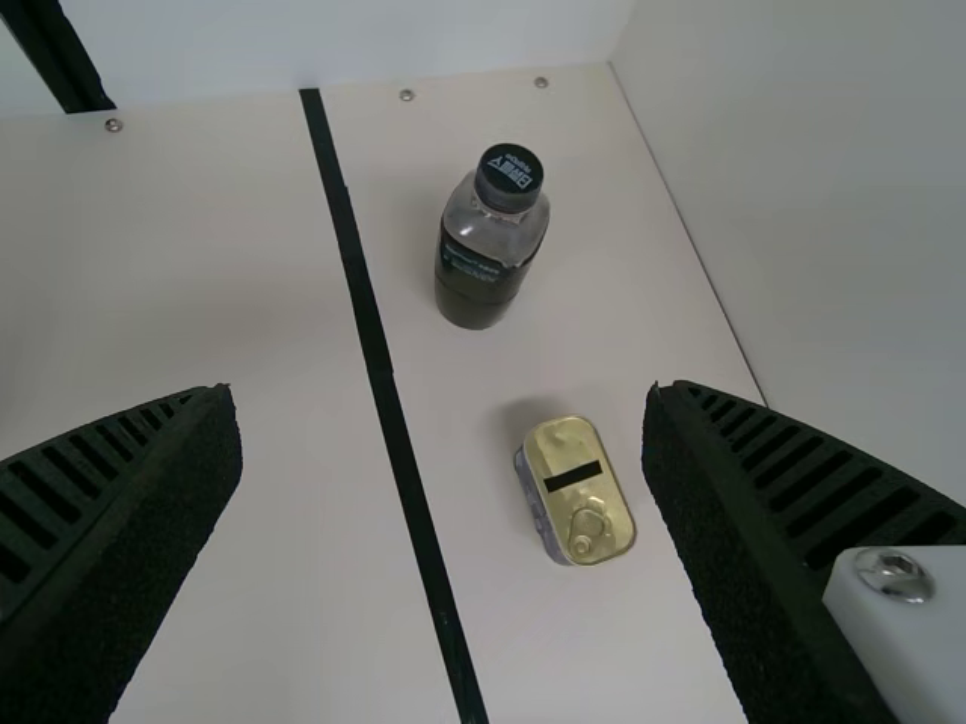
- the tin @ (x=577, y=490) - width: 0.062 metres.
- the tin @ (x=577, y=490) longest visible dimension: 0.099 metres.
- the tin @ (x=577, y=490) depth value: 0.408 metres.
